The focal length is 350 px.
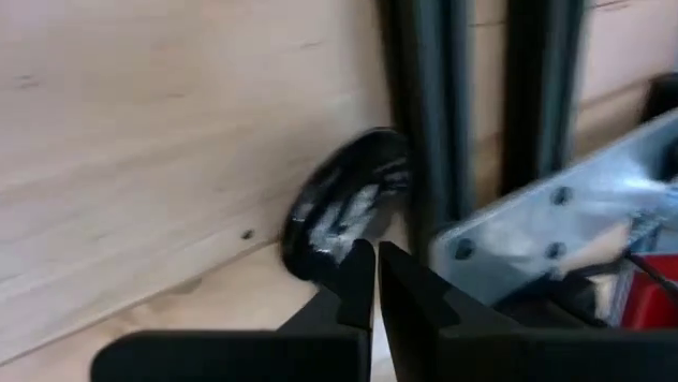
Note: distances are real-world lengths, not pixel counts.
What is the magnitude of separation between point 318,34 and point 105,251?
0.09 m

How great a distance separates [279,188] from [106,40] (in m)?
0.06

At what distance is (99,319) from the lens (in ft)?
0.35

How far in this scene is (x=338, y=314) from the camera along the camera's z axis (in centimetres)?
6.2

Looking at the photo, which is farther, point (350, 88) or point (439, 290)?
point (350, 88)

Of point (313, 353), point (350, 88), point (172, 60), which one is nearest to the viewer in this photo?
point (313, 353)

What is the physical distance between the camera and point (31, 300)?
98mm

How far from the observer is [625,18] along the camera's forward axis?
0.538 ft

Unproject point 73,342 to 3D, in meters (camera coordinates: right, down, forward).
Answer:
(-0.082, 0.047, 0.107)

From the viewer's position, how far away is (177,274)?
113 millimetres

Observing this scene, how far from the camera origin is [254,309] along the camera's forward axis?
0.13 metres

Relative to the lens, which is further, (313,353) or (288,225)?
(288,225)

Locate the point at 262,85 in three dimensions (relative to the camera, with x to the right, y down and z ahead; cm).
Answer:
(-2.3, -3.2, 10.7)

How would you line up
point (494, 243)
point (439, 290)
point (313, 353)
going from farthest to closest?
point (494, 243)
point (439, 290)
point (313, 353)

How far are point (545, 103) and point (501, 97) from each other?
0.054 ft

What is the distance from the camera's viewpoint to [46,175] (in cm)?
9.1

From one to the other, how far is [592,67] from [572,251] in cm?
8.9

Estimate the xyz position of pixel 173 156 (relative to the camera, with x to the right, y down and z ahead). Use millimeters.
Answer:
(-48, -10, 102)

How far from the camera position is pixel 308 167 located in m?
0.12

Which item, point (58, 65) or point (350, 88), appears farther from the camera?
point (350, 88)

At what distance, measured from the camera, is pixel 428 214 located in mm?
124

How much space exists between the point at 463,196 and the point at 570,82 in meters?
0.06

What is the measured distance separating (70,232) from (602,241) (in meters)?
0.27
